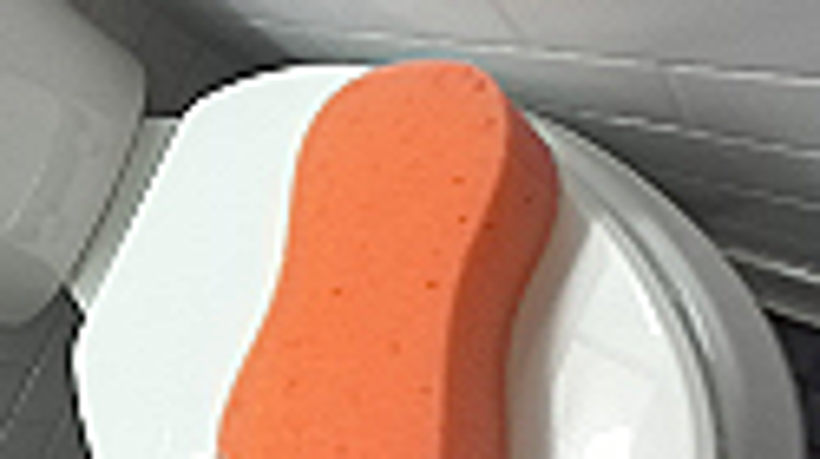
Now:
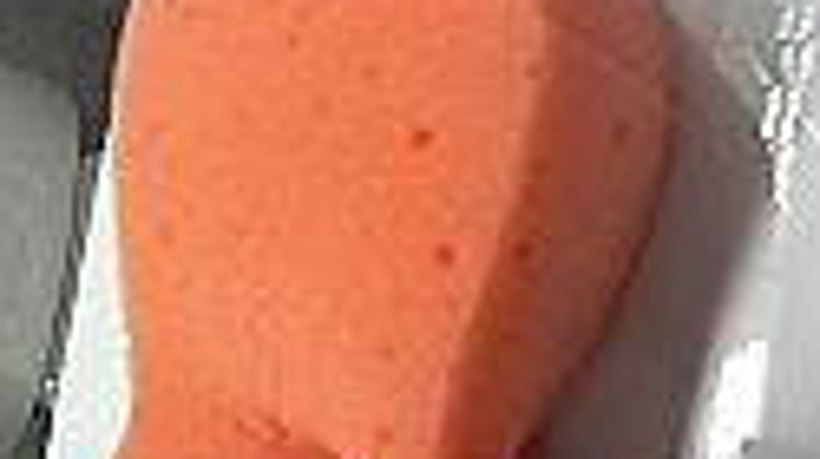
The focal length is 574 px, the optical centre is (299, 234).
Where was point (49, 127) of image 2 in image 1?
[128, 91]
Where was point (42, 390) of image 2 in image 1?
[71, 278]
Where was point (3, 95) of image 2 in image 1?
[103, 59]
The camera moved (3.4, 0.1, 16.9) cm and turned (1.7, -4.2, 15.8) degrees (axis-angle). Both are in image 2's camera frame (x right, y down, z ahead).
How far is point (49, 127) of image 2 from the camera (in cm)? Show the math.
Same point in image 1: (128, 91)
Lens distortion: small
Without the rotation = (128, 91) rotated by (-1.7, 4.2, -15.8) degrees = (144, 156)
Shift in x = 144 − 49 = 95 px
Pixels from centre = 144 − 299 = -155 px
Depth = (focal length × move right − pixels from centre × move ahead) / shift = (574 × 3.4 − (-155) × 16.9) / 95 = (1951.6 − (-2619.5)) / 95 = 4571.1 / 95 = 48.1 cm
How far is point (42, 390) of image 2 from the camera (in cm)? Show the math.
Same point in image 1: (71, 278)
Lens distortion: small
Without the rotation = (71, 278) rotated by (-1.7, 4.2, -15.8) degrees = (139, 347)
Shift in x = 139 − 42 = 97 px
Pixels from centre = 139 − 299 = -160 px
Depth = (focal length × move right − pixels from centre × move ahead) / shift = (574 × 3.4 − (-160) × 16.9) / 97 = (1951.6 − (-2704)) / 97 = 4655.6 / 97 = 48.0 cm
